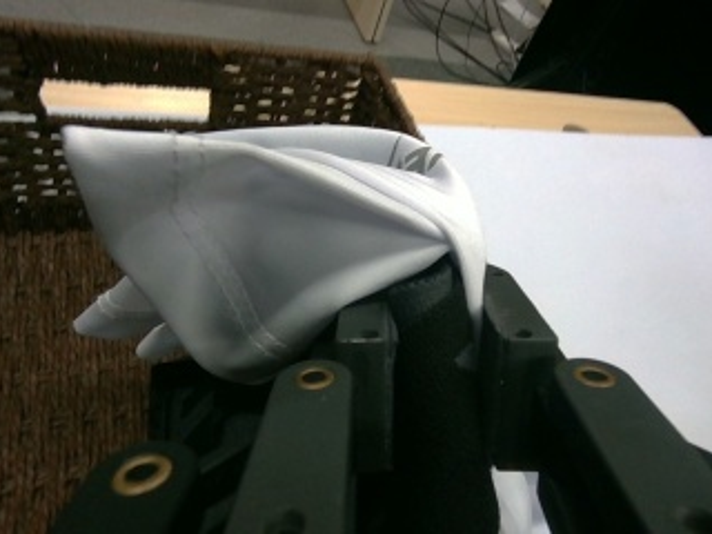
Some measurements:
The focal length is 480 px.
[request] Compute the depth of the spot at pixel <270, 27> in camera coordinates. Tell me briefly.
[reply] Maybe 1748 millimeters.
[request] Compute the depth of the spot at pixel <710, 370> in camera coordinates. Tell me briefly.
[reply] Maybe 380 millimeters.
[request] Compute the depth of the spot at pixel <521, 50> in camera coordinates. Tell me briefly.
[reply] Maybe 2086 millimeters.
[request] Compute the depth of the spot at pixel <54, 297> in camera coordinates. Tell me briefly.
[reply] Maybe 270 millimeters.
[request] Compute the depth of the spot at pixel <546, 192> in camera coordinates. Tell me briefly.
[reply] Maybe 460 millimeters.
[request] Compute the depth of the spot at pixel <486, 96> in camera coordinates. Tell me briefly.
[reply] Maybe 571 millimeters.
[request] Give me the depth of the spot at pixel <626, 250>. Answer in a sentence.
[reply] Its depth is about 442 millimeters.
